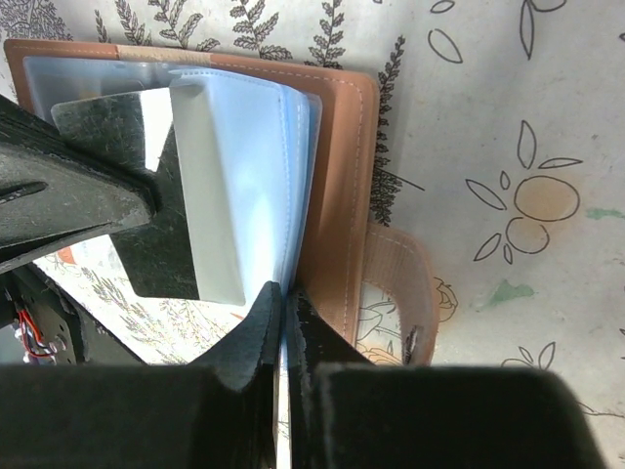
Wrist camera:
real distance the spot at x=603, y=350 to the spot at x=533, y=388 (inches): 3.6
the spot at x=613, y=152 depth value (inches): 3.5
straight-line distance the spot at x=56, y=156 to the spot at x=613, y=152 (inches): 6.0
